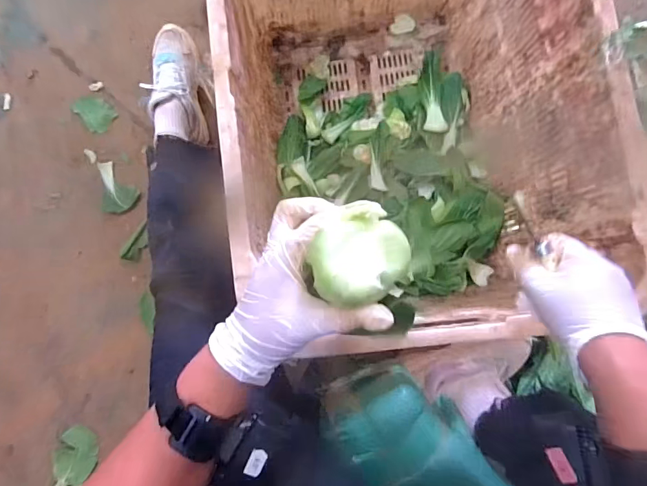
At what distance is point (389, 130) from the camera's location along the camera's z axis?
2.548 ft

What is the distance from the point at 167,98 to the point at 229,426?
0.624 metres

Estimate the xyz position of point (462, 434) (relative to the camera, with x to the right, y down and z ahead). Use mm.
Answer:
(149, 208, 457)

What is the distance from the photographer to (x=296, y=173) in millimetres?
767

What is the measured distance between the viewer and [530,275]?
14.20 inches

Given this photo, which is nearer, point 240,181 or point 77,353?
point 240,181

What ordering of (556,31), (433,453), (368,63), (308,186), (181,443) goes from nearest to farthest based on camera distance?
(181,443) → (433,453) → (556,31) → (308,186) → (368,63)

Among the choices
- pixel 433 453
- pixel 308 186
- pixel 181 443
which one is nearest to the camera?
pixel 181 443

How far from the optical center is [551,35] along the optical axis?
1.869 feet

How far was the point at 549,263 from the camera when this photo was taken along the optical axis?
364mm

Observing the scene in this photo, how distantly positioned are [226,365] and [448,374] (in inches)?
16.24

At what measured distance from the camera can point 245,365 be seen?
0.291m

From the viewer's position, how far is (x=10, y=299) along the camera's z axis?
0.840 m

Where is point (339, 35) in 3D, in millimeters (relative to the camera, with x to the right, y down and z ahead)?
(31, -443, 870)

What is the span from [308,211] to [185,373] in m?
0.156

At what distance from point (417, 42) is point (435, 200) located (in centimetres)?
34.5

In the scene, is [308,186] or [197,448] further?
[308,186]

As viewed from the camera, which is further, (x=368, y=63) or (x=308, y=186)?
(x=368, y=63)

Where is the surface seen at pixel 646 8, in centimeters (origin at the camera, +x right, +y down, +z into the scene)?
(63.9, -46.7, 85.6)

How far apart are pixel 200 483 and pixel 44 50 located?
3.185ft

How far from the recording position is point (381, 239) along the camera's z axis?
0.888ft

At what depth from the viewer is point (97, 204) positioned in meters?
0.817

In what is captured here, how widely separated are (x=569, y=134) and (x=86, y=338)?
898 millimetres
